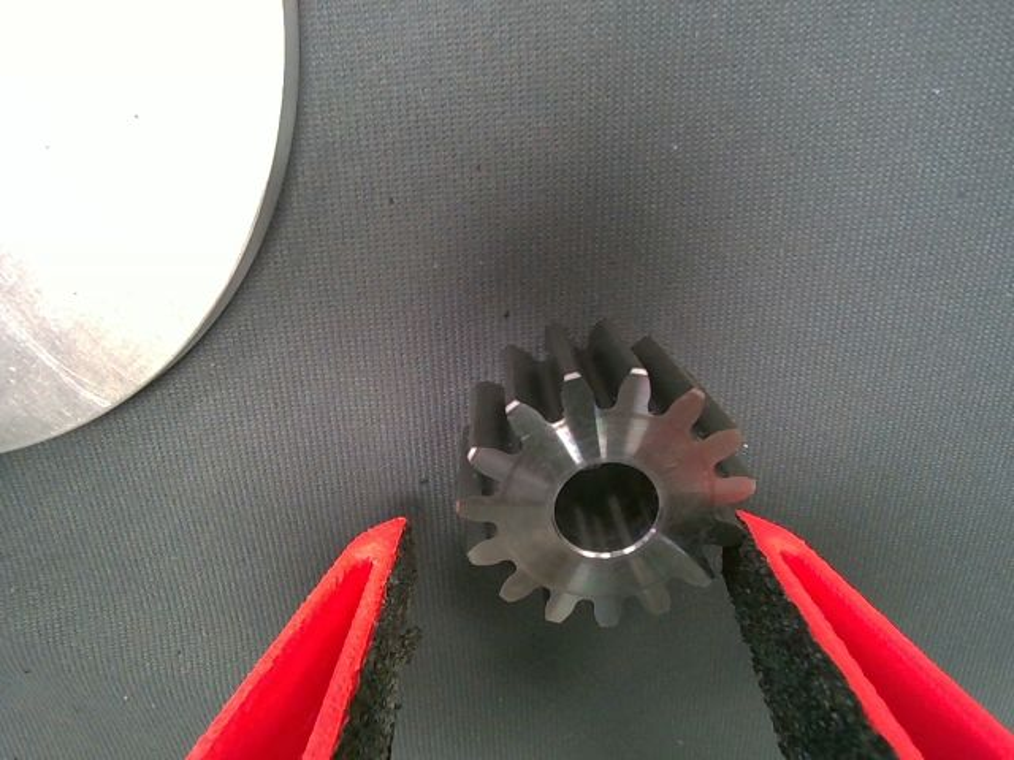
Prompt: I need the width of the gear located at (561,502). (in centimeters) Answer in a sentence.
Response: From the image, the width of the gear located at (561,502) is estimated at 4.4cm.

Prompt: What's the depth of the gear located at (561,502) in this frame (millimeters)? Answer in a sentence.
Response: The z-distance from the camera to the gear located at (561,502) is 89mm.

